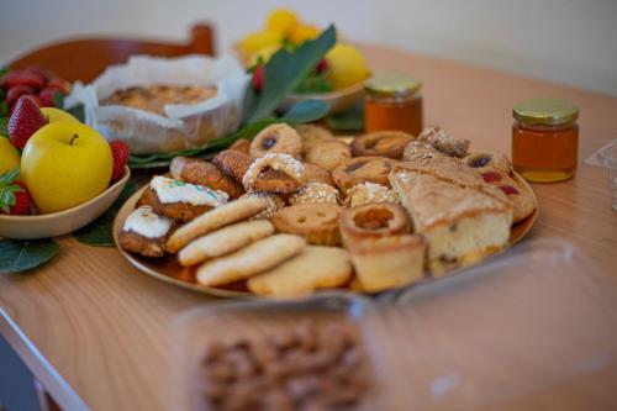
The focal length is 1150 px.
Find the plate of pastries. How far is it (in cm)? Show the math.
Pixel: (325, 212)
Edges: (114, 231), (532, 198)
Apparent size = sqrt((532 - 114)**2 + (231 - 198)**2) = 419 px
Physical size ~ 34.6 cm
Distance = focal length * physical size / apparent size = 1150 * 34.6 / 419 = 95.0 cm
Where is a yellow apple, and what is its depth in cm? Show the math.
Pixel: (66, 166)
Edges: (30, 193), (103, 137)
Apparent size = sqrt((103 - 30)**2 + (193 - 137)**2) = 92 px
Physical size ~ 8.0 cm
Distance = focal length * physical size / apparent size = 1150 * 8.0 / 92 = 100.0 cm
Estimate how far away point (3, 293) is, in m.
0.960
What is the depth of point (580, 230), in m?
0.975
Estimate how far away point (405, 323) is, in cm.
78.8
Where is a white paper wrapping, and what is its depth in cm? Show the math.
Pixel: (175, 115)
Edges: (67, 107), (243, 95)
Apparent size = sqrt((243 - 67)**2 + (107 - 95)**2) = 176 px
Physical size ~ 18.2 cm
Distance = focal length * physical size / apparent size = 1150 * 18.2 / 176 = 118.9 cm
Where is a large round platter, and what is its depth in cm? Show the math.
Pixel: (188, 277)
Edges: (132, 262), (536, 217)
Apparent size = sqrt((536 - 132)**2 + (262 - 217)**2) = 406 px
Physical size ~ 33.1 cm
Distance = focal length * physical size / apparent size = 1150 * 33.1 / 406 = 93.8 cm
